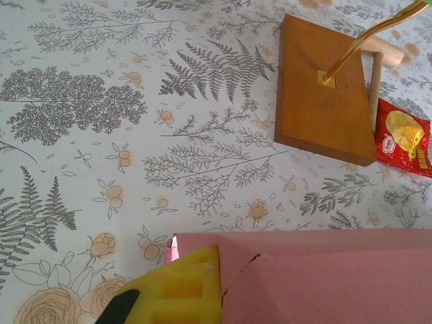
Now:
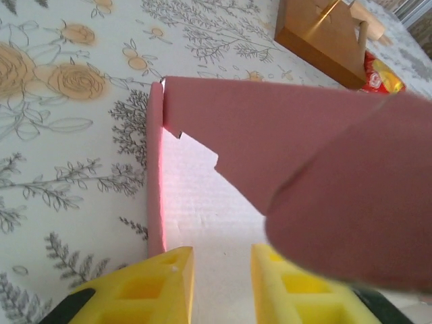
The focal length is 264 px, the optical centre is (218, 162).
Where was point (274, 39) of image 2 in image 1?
[274, 140]
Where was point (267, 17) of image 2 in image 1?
[265, 109]
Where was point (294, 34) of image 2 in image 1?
[292, 137]
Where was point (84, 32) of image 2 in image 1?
[106, 240]
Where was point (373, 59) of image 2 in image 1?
[387, 111]
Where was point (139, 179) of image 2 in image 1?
out of view
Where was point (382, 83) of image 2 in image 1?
[397, 145]
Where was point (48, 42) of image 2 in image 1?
[84, 268]
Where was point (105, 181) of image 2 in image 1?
out of view
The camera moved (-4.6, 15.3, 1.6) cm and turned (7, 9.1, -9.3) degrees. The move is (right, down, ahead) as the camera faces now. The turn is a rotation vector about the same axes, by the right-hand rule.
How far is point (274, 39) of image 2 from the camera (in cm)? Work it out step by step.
Same point in image 1: (274, 140)
Lens distortion: small
With the camera's turn undone = (274, 140) rotated by (-7, -9.1, 9.3) degrees = (232, 178)
Shift in y = 178 - 39 = 139 px
Pixels from centre = 178 - 162 = 16 px
Depth = (focal length × move down - pixels from centre × move ahead) / shift = (264 × 15.3 - 16 × 1.6) / 139 = (4039.2 - 25.6) / 139 = 4013.6 / 139 = 28.9 cm
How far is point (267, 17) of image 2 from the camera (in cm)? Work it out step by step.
Same point in image 1: (265, 109)
Lens distortion: small
With the camera's turn undone = (265, 109) rotated by (-7, -9.1, 9.3) degrees = (227, 147)
Shift in y = 147 - 17 = 130 px
Pixels from centre = 147 - 162 = -15 px
Depth = (focal length × move down - pixels from centre × move ahead) / shift = (264 × 15.3 - (-15) × 1.6) / 130 = (4039.2 - (-24)) / 130 = 4063.2 / 130 = 31.3 cm
